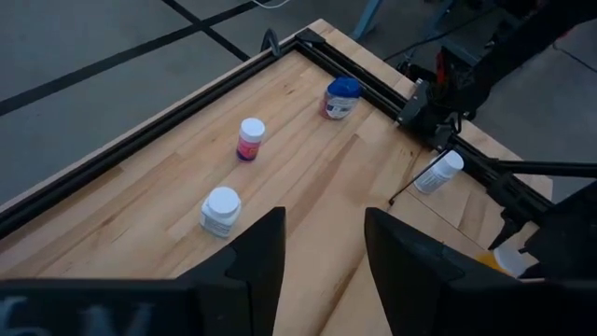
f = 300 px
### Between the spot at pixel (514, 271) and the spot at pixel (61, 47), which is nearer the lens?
The spot at pixel (514, 271)

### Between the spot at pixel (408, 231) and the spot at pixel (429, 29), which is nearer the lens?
The spot at pixel (408, 231)

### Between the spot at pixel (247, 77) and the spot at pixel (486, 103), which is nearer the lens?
The spot at pixel (247, 77)

